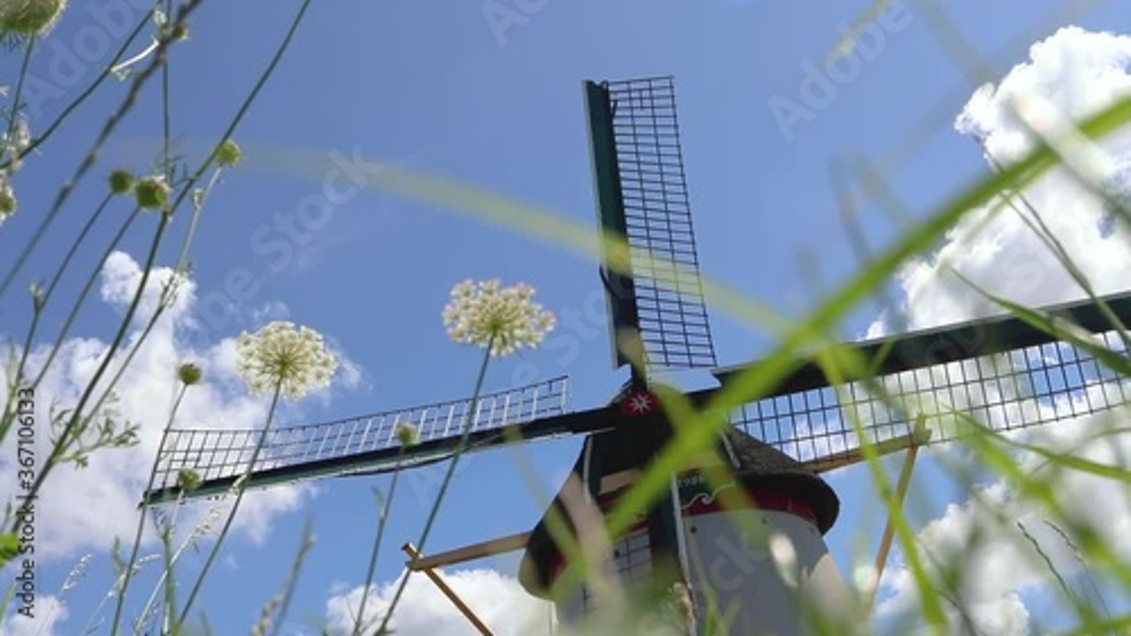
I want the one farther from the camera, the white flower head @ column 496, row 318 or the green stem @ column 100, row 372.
the white flower head
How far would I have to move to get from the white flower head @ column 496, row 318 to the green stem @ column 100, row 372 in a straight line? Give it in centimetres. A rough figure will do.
around 40 cm
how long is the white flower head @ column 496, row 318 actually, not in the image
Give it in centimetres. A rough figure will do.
around 8 cm
